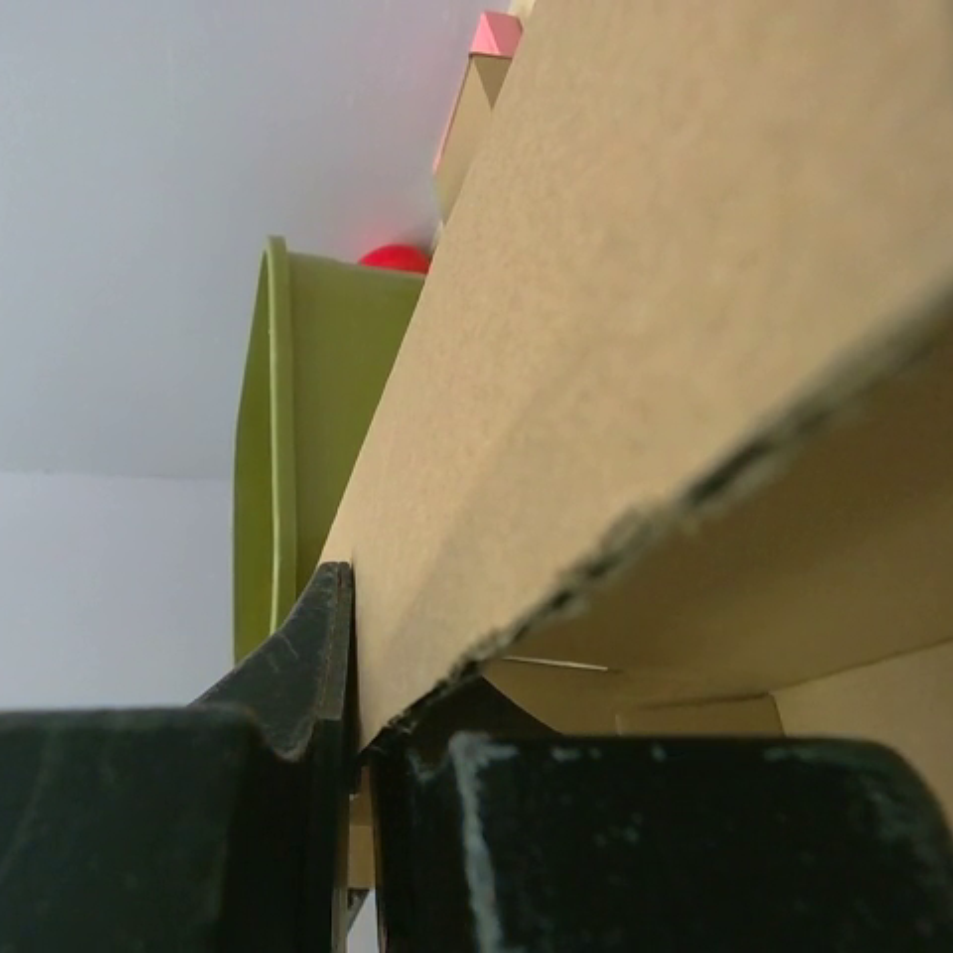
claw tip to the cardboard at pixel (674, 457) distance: 3.9 in
